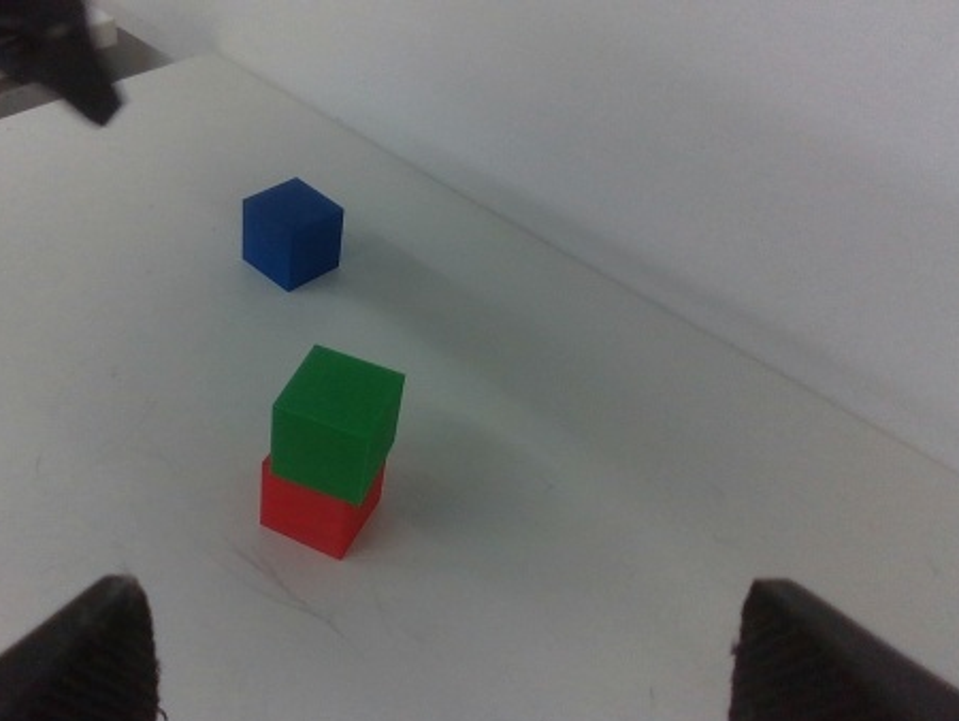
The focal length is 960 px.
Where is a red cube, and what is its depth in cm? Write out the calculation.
Position in the image: (310, 515)
Edge pixels: (262, 504), (370, 512)
Span in the image = sqrt((370 - 262)^2 + (512 - 504)^2) = 108 px
Actual span ≈ 5.8 cm
Distance = focal length * actual span / span in the image = 960 * 5.8 / 108 = 51.6 cm
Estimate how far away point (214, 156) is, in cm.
80.2
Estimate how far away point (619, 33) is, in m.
0.646
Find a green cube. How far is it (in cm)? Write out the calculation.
Position in the image: (335, 414)
Edge pixels: (311, 486), (356, 360)
Span in the image = sqrt((356 - 311)^2 + (486 - 360)^2) = 134 px
Actual span ≈ 6.8 cm
Distance = focal length * actual span / span in the image = 960 * 6.8 / 134 = 48.7 cm
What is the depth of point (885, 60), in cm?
54.7
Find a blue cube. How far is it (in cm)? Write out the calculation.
Position in the image: (293, 216)
Edge pixels: (293, 180), (293, 289)
Span in the image = 289 - 180 = 109 px
Actual span ≈ 7.8 cm
Distance = focal length * actual span / span in the image = 960 * 7.8 / 109 = 68.7 cm
